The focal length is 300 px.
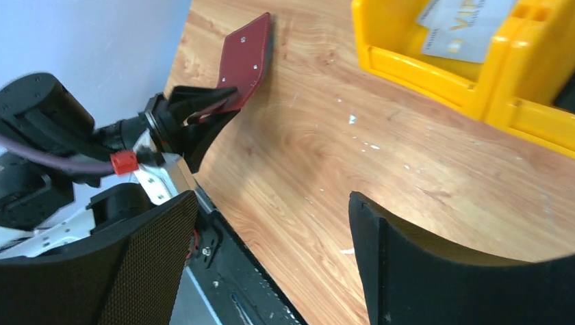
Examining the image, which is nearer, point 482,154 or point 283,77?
point 482,154

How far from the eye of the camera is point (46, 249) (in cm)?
38.0

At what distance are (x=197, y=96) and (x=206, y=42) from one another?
9.43 inches

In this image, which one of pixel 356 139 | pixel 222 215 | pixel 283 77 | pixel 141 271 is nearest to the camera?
pixel 141 271

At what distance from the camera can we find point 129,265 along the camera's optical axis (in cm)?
8.5

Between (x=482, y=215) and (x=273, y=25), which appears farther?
(x=273, y=25)

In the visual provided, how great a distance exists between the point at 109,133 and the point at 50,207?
4.10 inches

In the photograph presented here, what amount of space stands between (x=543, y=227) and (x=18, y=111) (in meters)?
0.41

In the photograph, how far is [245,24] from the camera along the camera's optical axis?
43.6 cm

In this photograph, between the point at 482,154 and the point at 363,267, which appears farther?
the point at 482,154

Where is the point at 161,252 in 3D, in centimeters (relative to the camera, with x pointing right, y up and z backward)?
(-4.6, -3.3, -10.7)

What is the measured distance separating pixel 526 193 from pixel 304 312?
0.818 ft

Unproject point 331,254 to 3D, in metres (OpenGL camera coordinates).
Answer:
(0.048, -0.100, -0.321)

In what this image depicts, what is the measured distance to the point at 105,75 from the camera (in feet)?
1.98

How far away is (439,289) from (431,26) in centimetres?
26.5

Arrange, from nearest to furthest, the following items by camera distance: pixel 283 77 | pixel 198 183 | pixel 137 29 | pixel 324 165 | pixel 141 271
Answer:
pixel 141 271, pixel 324 165, pixel 283 77, pixel 198 183, pixel 137 29

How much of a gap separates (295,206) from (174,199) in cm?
24.3

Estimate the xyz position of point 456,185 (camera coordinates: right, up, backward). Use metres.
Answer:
(0.140, -0.019, -0.244)

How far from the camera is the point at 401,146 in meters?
0.28

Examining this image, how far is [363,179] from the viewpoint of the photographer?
303mm

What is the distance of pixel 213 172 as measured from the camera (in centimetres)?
49.1

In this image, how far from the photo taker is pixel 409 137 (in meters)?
0.27

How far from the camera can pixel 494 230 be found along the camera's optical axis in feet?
0.74
